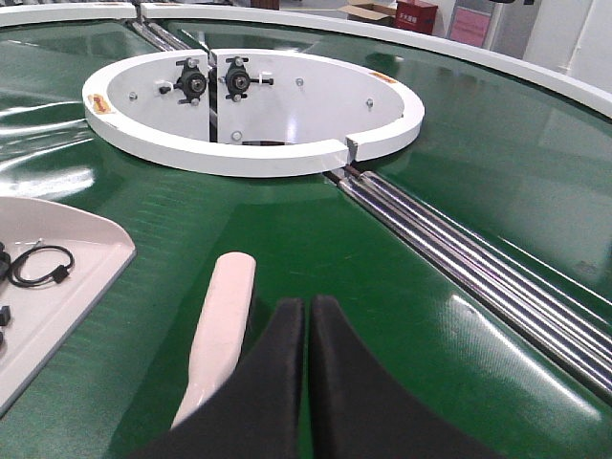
Query: If I'm looking through this camera, how far away is the spot at [545, 397]?
a) 41 centimeters b) 20 centimeters
Result: a
Query: depth of the spot at [534, 132]
a) 186 centimeters b) 52 centimeters c) 352 centimeters d) 98 centimeters
Result: d
Query: What depth does the camera see the spot at [181, 54] at?
a) 104 centimeters b) 220 centimeters
Result: a
Query: which one closer to camera, the spot at [189, 247] or the spot at [109, 47]?
a) the spot at [189, 247] b) the spot at [109, 47]
Result: a
Query: Please identify which of the spot at [295, 386] and the spot at [54, 303] is nearest the camera.
a) the spot at [295, 386] b) the spot at [54, 303]
Result: a
